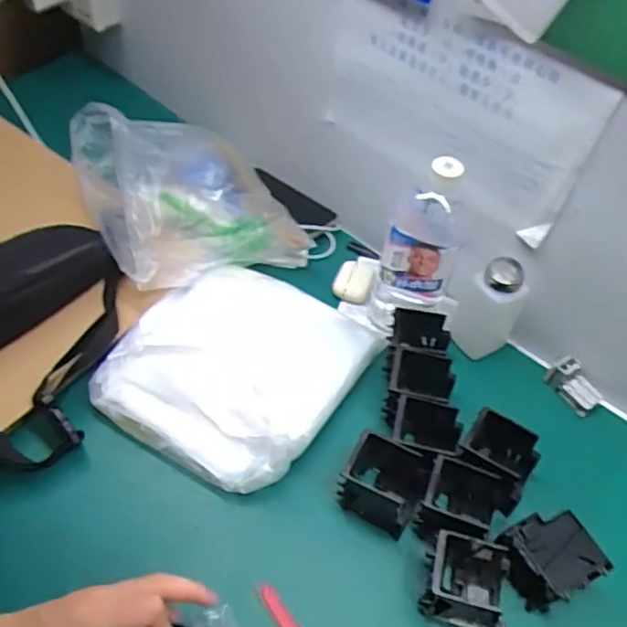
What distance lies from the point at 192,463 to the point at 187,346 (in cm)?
11.5

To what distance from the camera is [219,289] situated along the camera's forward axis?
75.7cm

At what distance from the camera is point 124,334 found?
69.8 centimetres

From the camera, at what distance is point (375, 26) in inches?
26.43

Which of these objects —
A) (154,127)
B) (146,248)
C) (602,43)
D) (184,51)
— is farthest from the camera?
(184,51)

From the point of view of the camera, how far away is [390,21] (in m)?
0.648

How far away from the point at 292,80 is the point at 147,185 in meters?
0.227

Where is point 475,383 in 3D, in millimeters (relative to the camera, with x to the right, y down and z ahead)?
(190, 82, 754)

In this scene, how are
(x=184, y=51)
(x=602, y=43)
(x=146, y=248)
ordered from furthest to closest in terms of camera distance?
(x=184, y=51), (x=146, y=248), (x=602, y=43)

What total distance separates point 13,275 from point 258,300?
0.260 meters

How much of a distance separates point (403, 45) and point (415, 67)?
2.5cm

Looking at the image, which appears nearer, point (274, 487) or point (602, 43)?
point (602, 43)

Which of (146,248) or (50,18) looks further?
(50,18)

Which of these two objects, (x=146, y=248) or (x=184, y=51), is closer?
(x=146, y=248)

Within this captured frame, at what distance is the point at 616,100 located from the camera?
1.738ft

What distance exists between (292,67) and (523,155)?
33.3 cm

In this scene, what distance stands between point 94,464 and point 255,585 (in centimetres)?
20.1

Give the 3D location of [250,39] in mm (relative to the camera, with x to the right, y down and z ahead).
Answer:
(-83, -363, 851)

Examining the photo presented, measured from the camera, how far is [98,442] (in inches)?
25.60

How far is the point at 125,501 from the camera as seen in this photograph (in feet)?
2.047

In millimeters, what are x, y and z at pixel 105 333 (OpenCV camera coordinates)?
(-225, 21, 694)

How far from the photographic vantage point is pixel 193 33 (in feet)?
3.084

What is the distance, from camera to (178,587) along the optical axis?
0.488m
